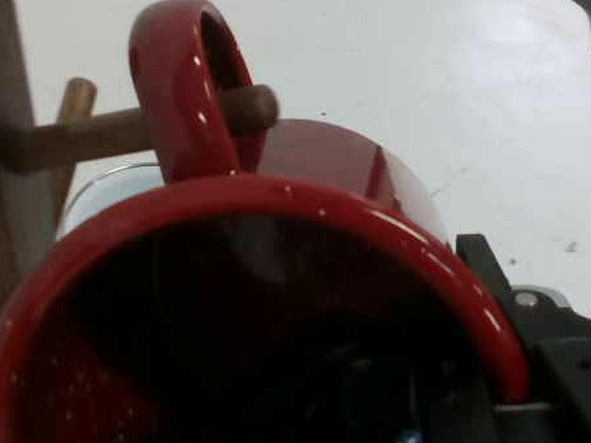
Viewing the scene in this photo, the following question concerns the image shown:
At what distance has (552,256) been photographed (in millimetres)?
521

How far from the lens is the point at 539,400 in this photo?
0.408 ft

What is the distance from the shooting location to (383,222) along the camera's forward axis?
125 millimetres

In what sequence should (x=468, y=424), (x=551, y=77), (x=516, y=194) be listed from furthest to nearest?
(x=551, y=77), (x=516, y=194), (x=468, y=424)

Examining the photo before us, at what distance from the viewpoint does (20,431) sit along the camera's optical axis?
0.141 m

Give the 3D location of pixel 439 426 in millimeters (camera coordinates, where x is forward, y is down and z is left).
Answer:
(107, 28, -19)

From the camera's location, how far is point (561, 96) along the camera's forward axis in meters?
0.615

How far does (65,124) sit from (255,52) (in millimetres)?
427

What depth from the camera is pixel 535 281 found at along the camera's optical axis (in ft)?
1.664

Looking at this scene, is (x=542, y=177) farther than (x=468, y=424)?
Yes

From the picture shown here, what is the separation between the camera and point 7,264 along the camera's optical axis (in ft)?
0.642

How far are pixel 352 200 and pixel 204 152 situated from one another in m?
0.032

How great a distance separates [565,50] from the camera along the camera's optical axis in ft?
2.128

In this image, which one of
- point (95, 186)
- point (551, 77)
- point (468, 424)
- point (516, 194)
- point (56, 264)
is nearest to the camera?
point (468, 424)

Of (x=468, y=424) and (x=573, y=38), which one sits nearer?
(x=468, y=424)

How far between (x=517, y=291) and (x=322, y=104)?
1.405 ft

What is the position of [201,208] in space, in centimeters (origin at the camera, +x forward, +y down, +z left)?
(12.6, -0.2, 1.5)

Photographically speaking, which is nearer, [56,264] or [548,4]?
[56,264]

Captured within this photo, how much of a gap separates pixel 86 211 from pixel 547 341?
1.020 feet

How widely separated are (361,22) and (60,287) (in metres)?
0.531

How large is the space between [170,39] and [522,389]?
89mm

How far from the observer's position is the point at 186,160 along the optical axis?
0.468 feet

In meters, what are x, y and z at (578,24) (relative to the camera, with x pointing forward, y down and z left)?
(0.673, -0.172, -0.247)
